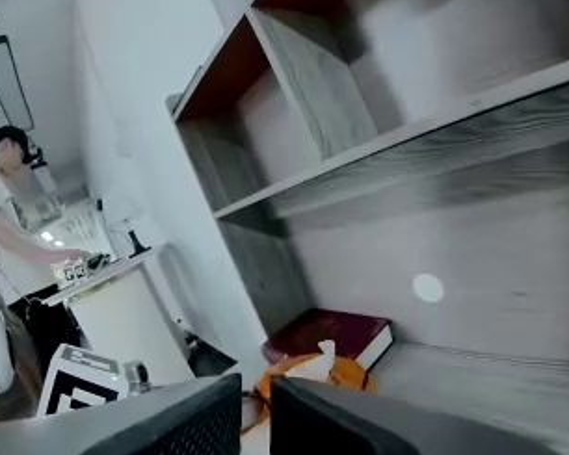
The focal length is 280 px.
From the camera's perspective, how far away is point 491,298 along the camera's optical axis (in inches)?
13.09

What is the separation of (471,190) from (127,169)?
1.738m

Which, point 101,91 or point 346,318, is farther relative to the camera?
point 101,91

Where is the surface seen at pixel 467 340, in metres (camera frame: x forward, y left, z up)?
(0.376, -0.285, -0.170)

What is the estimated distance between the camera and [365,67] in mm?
352

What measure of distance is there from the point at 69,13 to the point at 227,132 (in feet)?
6.959

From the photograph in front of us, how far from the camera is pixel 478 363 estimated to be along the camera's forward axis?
0.347m

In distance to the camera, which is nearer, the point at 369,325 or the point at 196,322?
the point at 369,325

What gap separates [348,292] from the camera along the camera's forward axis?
1.775 feet

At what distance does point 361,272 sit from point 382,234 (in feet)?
0.303

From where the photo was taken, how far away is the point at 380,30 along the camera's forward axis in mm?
315

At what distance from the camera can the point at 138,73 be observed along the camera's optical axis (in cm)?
91.3

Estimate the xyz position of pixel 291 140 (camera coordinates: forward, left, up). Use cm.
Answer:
(50.6, -1.3, 16.0)

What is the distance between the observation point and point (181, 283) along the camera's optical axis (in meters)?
1.540

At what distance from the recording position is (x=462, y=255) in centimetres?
35.0

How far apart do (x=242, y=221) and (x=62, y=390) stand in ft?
1.521

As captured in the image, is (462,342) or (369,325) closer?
(462,342)

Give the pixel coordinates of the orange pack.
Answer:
(320,374)
